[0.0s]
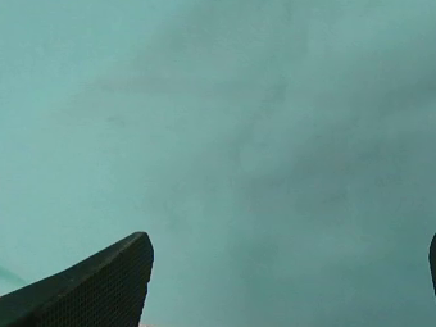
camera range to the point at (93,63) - 22.3 centimeters
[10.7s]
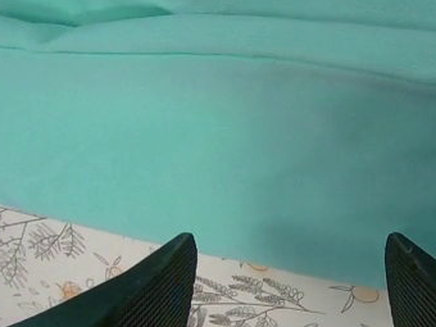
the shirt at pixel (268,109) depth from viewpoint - 17.6 centimeters
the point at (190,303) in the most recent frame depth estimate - 13.8 centimeters
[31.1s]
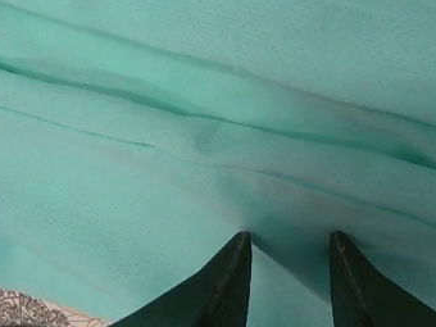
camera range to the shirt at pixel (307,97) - 13.1 centimeters
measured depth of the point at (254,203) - 14.9 centimeters
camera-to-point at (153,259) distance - 17.8 centimeters
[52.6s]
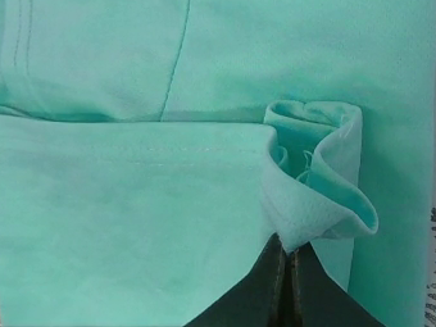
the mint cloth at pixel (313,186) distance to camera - 15.6 centimeters
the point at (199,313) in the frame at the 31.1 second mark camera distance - 8.7 centimeters
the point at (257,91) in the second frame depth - 17.5 centimeters
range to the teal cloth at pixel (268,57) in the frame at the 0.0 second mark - 19.8 centimeters
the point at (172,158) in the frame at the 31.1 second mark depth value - 15.6 centimeters
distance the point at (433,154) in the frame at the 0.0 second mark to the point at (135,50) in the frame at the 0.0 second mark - 12.8 centimeters
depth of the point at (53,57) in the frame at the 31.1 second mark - 16.4 centimeters
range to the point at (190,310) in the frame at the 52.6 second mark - 20.7 centimeters
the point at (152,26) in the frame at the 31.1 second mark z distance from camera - 14.2 centimeters
